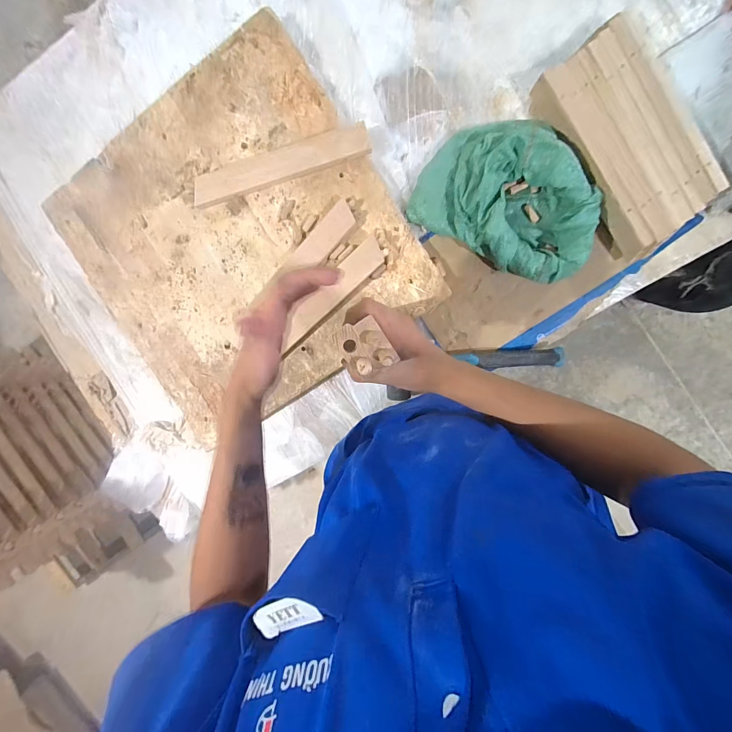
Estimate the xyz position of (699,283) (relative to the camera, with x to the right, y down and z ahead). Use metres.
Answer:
(0.933, -0.231, 0.986)

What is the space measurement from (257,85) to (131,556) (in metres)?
2.057

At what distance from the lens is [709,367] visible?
137.2 centimetres

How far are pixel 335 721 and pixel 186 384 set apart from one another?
0.671 meters

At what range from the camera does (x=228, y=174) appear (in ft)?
2.142

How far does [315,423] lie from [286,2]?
0.791 m

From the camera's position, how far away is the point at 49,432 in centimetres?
130.7

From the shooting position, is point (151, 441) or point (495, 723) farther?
point (151, 441)

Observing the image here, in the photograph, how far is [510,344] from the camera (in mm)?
668

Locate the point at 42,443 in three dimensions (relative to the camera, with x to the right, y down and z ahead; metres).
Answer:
(-1.158, 0.279, 1.260)

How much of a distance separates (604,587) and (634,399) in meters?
1.542

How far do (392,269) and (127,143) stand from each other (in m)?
0.558

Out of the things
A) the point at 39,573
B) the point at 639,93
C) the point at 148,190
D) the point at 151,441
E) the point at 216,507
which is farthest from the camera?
the point at 39,573

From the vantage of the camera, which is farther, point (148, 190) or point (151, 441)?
point (151, 441)

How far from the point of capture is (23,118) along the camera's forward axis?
723mm

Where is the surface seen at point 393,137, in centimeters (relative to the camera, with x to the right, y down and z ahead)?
(5.1, -42.4, 65.3)

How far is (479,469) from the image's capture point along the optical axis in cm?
30.7

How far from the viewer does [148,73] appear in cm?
68.2

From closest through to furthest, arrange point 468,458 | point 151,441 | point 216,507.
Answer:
point 468,458, point 216,507, point 151,441

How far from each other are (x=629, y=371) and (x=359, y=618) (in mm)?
1576

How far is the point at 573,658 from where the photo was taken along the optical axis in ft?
0.514

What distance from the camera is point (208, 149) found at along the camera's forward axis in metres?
0.652

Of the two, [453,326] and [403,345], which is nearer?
[403,345]
